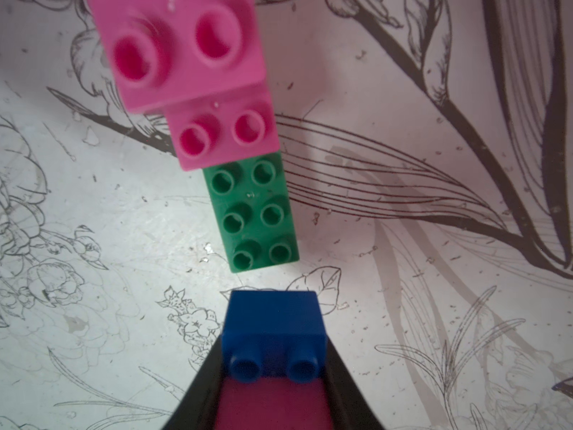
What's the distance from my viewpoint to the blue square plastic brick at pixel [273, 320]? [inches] ~3.0 inches.
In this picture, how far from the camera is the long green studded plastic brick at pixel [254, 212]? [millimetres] ~97 millimetres.
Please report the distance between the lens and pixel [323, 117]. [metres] ~0.108 metres.
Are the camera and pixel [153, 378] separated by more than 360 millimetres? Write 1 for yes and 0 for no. 0
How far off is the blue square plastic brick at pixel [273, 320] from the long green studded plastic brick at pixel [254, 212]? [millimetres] ~39 millimetres.
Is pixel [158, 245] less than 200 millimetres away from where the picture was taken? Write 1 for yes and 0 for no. 1
